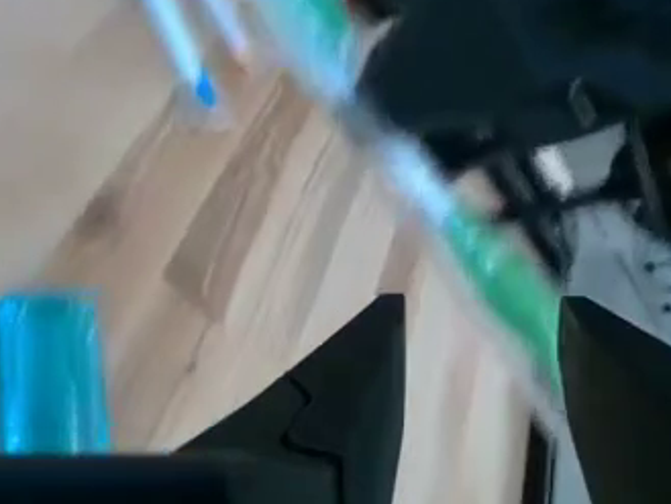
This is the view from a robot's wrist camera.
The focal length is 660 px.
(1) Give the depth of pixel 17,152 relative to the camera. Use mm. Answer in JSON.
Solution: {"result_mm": 266}
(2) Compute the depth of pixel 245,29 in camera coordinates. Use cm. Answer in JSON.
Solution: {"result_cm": 37.8}
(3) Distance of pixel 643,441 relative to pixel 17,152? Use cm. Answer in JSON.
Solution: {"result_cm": 25.5}
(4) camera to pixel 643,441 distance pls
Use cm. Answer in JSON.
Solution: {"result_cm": 7.1}
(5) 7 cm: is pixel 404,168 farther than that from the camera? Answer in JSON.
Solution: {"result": true}
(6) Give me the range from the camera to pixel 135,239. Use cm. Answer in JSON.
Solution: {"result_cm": 29.8}
